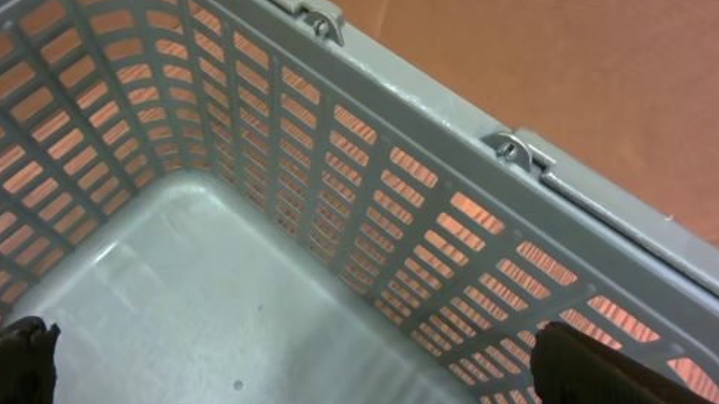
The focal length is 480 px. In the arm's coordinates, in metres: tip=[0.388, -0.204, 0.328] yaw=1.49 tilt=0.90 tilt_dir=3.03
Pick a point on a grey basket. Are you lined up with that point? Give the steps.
Grey basket: at (430, 202)
Spot straight below the gripper: (294, 392)
Offset right in the picture ≈ 0.066 m
Offset up in the picture ≈ 0.084 m
Picture right, in the arm's axes = (cos(yaw), sin(yaw)) = (cos(1.49), sin(1.49)) = (0.081, 0.997)
Picture up, in the arm's axes = (-sin(yaw), cos(yaw)) = (-0.997, 0.081)
Move = offset right × picture right + offset up × picture up = 0.066 × (0.081, 0.997) + 0.084 × (-0.997, 0.081) = (-0.078, 0.073) m
Goal = tip + move = (0.388, -0.204) + (-0.078, 0.073) = (0.310, -0.131) m
Distance to move = √((-0.078)² + 0.073²) = 0.107 m
Lined up (within 0.02 m)? 0.107 ≥ 0.02, so no
